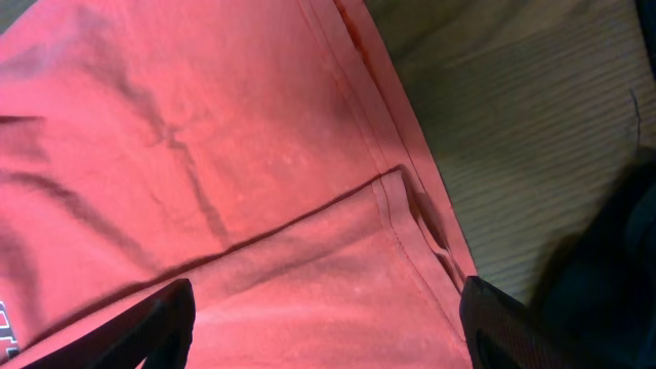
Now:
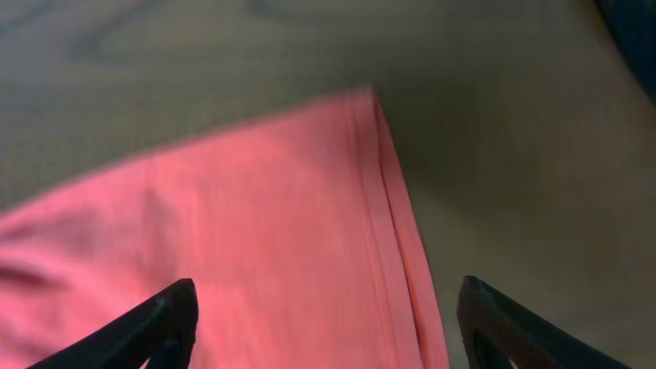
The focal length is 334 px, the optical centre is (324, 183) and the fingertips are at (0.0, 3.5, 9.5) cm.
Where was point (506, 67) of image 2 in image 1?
out of view
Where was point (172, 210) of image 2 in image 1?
[105, 17]
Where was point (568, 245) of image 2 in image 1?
out of view
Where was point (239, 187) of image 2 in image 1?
out of view
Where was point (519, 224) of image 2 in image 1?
out of view
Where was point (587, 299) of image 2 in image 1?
out of view
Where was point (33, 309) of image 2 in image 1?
[10, 144]
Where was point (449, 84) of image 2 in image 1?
out of view
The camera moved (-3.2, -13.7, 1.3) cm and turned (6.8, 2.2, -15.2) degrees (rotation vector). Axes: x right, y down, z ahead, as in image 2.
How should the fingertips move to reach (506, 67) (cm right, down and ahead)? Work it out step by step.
Match in image 1: out of view, so can't triangulate
Depth ≈ 20.1 cm
Right of the camera ≈ 11.1 cm
Down from the camera ≈ -7.1 cm
From the fingertips = (right, down, depth) - fingertips = (11.1, -7.1, 20.1) - (0.0, 3.5, 9.5) = (11.1, -10.6, 10.6) cm
Between the fingers? no
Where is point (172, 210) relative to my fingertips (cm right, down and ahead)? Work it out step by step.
Match in image 1: (105, 17)
Lens distortion: small
Without the rotation = (105, 17) rotated by (-6.8, -2.2, 15.2) degrees = (145, 10)
Disparity in y = 10 - 210 = -200 px
Pixels from centre = 10 - 183 = -173 px
Depth = (focal length × move down - pixels from centre × move ahead) / disparity = (334 × (-13.7) - (-173) × 1.3) / (-200) = (-4575.8 - (-224.9)) / (-200) = -4350.9 / (-200) = 21.8 cm
Right of the camera = (x - centre x) × depth / focal length = (172 - 324) × 21.8 / 334 = -9.9 cm
Down from the camera = (y - centre y) × depth / focal length = (210 - 183) × 21.8 / 334 = 1.8 cm
From the fingertips = (right, down, depth) - fingertips = (-9.9, 1.8, 21.8) - (0.0, 3.5, 9.5) = (-9.9, -1.7, 12.3) cm
Between the fingers? no
